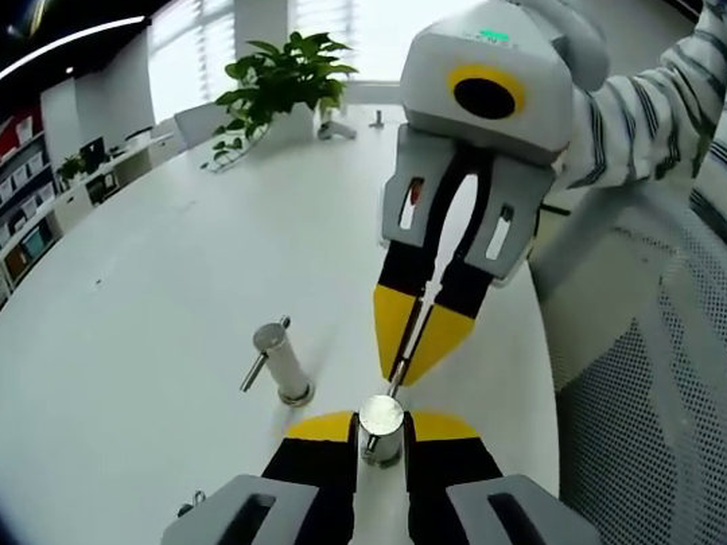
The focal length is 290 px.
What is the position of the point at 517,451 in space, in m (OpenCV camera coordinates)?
(0.101, 0.117, 0.140)

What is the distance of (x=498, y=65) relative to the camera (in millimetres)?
65

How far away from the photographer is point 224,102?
642 millimetres

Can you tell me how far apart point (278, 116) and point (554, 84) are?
2.588 feet

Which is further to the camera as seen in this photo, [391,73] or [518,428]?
[391,73]

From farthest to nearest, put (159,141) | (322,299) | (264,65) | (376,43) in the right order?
(159,141)
(376,43)
(264,65)
(322,299)

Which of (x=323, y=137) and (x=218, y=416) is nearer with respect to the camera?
(x=218, y=416)

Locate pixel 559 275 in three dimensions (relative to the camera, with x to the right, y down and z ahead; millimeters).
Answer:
(214, 0, 260)

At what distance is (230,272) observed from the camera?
29.9 centimetres

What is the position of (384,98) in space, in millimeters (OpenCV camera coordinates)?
(156, -1432, 2038)

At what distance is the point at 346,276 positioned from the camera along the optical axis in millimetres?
284

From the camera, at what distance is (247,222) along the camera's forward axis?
15.35 inches

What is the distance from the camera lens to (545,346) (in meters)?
0.204

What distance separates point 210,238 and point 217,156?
0.369m

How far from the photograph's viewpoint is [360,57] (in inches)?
74.14

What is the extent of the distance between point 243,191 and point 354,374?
43.1 centimetres

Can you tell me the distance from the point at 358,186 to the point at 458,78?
1.320 feet

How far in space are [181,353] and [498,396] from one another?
26.5cm

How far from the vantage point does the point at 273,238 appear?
349 mm

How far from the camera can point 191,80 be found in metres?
2.388

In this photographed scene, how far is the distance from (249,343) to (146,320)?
0.144 metres

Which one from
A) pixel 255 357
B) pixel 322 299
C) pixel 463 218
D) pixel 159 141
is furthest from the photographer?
pixel 159 141

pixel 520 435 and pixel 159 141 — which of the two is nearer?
pixel 520 435
